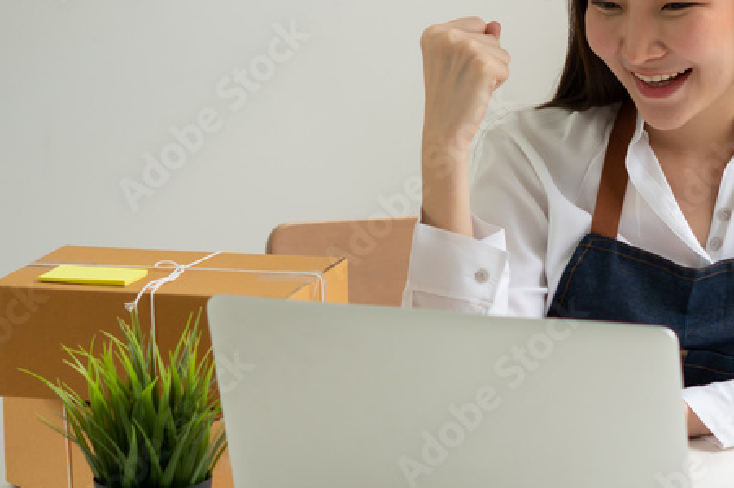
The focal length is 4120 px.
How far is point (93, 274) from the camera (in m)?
3.447
